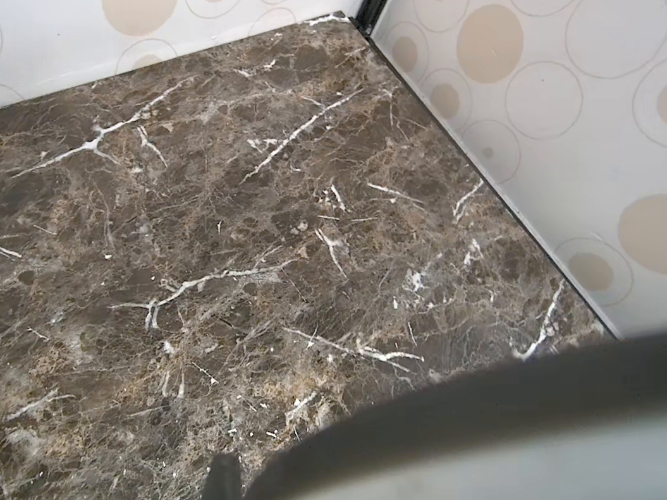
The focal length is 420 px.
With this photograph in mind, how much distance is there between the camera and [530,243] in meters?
0.679

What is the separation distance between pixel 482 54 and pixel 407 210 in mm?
272

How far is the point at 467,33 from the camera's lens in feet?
2.322

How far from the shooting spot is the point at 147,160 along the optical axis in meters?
0.512

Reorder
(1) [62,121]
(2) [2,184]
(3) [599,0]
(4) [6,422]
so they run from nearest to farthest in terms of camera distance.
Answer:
(4) [6,422] < (2) [2,184] < (1) [62,121] < (3) [599,0]

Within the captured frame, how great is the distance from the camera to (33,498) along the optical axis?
1.118 feet

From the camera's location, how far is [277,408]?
1.486ft

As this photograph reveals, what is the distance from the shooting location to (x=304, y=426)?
457mm

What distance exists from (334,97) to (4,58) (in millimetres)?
455

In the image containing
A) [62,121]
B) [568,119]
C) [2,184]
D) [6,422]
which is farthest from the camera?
[568,119]

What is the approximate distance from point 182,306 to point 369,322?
224 mm

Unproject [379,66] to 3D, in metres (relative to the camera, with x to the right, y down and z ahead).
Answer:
(0.070, -0.289, 0.736)

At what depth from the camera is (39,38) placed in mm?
447

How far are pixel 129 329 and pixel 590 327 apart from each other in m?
0.597

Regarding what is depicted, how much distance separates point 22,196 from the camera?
43.5 centimetres

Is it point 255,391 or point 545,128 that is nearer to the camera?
point 255,391

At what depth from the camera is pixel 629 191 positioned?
644mm

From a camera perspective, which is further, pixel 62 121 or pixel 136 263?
pixel 62 121

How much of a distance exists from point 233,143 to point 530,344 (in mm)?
457

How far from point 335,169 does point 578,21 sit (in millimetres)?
344

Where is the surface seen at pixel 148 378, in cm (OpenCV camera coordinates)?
(-19.2, 12.5, 41.5)

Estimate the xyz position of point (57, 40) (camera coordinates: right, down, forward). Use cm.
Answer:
(-34.1, -24.4, 46.4)
